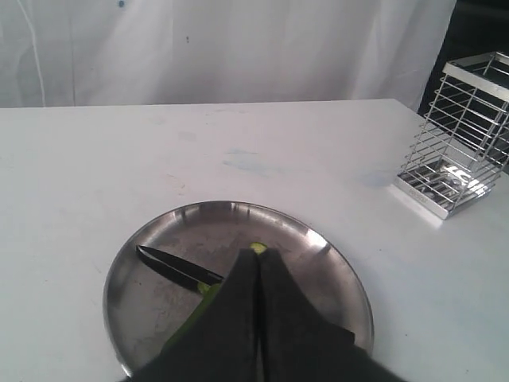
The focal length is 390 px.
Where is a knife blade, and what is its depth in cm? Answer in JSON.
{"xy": [173, 268], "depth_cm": 40.0}
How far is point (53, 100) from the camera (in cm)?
71.8
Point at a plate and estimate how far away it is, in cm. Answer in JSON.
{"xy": [145, 306], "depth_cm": 36.6}
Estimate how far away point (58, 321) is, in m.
0.340
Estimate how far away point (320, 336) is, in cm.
7.2
